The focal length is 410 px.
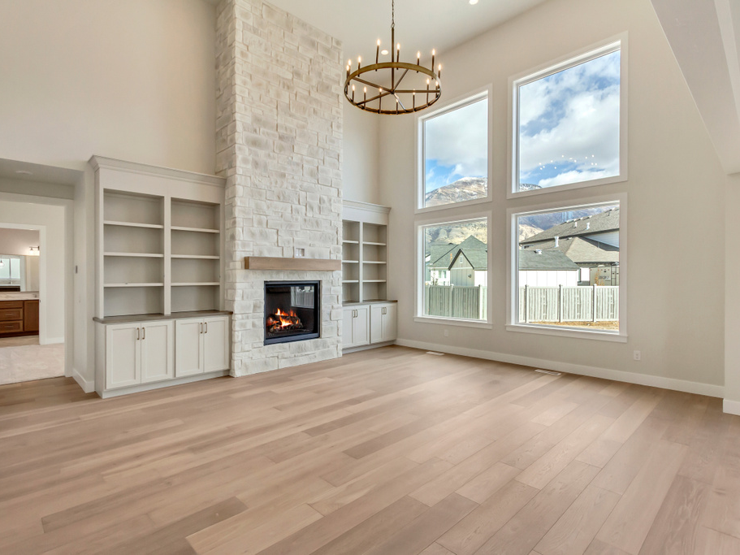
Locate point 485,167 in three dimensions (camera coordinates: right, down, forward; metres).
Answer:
(1.82, -1.73, 6.42)

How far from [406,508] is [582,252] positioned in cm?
435

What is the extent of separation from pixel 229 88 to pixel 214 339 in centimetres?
328

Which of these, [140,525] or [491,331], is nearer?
[140,525]

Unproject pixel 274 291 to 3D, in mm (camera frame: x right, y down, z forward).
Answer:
(-1350, 197, 5821)

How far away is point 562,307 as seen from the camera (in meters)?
5.53

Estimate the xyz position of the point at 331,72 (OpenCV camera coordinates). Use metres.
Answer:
(-0.59, -3.19, 6.37)

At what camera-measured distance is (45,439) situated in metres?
3.28

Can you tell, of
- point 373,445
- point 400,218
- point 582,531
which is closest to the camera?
point 582,531

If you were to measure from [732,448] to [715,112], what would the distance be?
7.91ft

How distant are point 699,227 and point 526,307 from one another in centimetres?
222

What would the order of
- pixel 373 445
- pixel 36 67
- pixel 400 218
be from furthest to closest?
pixel 400 218
pixel 36 67
pixel 373 445

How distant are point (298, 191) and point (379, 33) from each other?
280 cm

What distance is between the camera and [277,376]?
5.31 metres

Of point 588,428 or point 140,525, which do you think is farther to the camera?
point 588,428

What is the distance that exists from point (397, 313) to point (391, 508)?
5.44m

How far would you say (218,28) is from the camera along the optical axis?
18.4 ft

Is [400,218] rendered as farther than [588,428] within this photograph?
Yes

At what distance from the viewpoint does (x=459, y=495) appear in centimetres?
238

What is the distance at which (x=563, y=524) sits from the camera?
2.10 metres

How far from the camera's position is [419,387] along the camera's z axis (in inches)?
186

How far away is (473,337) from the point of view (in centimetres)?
649

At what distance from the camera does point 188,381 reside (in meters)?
5.03
